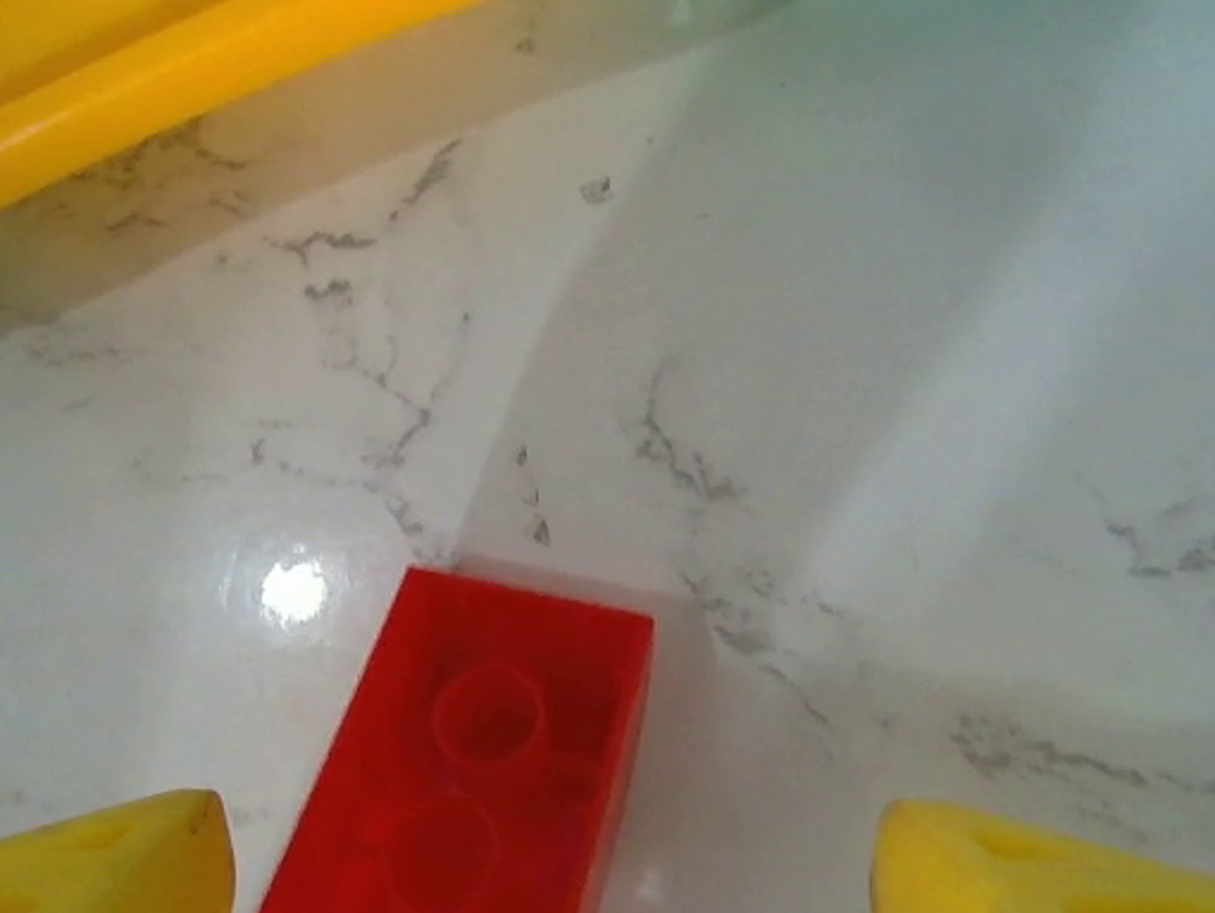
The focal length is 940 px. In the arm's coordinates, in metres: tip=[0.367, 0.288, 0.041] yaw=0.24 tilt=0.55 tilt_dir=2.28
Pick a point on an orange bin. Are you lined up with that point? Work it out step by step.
Orange bin: at (141, 25)
Spot straight below the gripper: (559, 839)
Error right in the picture: about -0.044 m
Error up in the picture: about 0.086 m
Picture right, in the arm's axes = (cos(yaw), sin(yaw)) = (cos(0.24), sin(0.24)) = (0.971, 0.238)
Picture up, in the arm's axes = (-sin(yaw), cos(yaw)) = (-0.238, 0.971)
Move = error right * picture right + error up * picture up = -0.044 * (0.971, 0.238) + 0.086 * (-0.238, 0.971) = (-0.063, 0.073) m
New position = tip + move = (0.367, 0.288) + (-0.063, 0.073) = (0.304, 0.361) m
Distance to move = sqrt((-0.063)^2 + 0.073^2) = 0.096 m
Lined up (within 0.02 m)? 0.096 >= 0.02, so no
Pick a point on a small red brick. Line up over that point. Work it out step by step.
Small red brick: at (456, 823)
Spot straight below the gripper: (559, 839)
Error right in the picture: about -0.012 m
Error up in the picture: about 0.001 m
Picture right, in the arm's axes = (cos(yaw), sin(yaw)) = (cos(0.24), sin(0.24)) = (0.971, 0.238)
Picture up, in the arm's axes = (-sin(yaw), cos(yaw)) = (-0.238, 0.971)
Move = error right * picture right + error up * picture up = -0.012 * (0.971, 0.238) + 0.001 * (-0.238, 0.971) = (-0.012, -0.002) m
New position = tip + move = (0.367, 0.288) + (-0.012, -0.002) = (0.355, 0.286) m
Distance to move = sqrt((-0.012)^2 + (-0.002)^2) = 0.012 m
Lined up before the move (within 0.02 m)? 0.012 < 0.02, so yes
